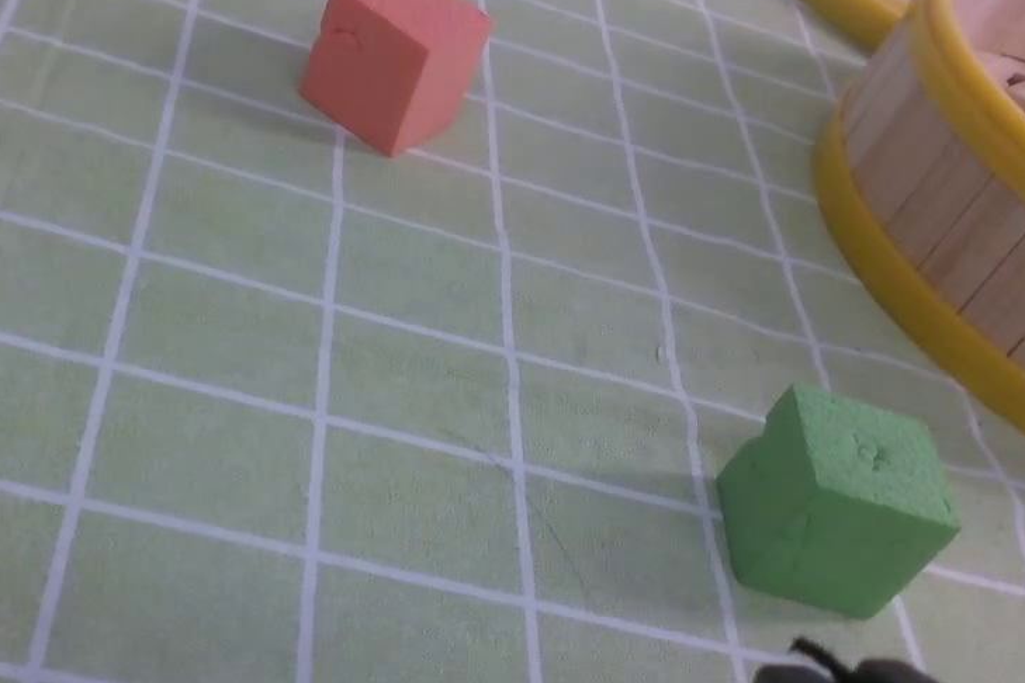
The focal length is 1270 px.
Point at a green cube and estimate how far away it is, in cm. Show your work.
Position in the image: (840, 505)
Opposite edges: (722, 467), (949, 543)
Size in the image = √((949 − 722)² + (543 − 467)²) = 239 px
Real size ≈ 5.2 cm
Distance = focal length × real size / size in the image = 1270 × 5.2 / 239 = 27.6 cm
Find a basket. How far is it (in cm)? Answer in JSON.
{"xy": [1021, 287], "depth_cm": 35.7}
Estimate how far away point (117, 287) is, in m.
0.28
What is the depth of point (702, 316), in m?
0.35
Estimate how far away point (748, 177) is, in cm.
42.1
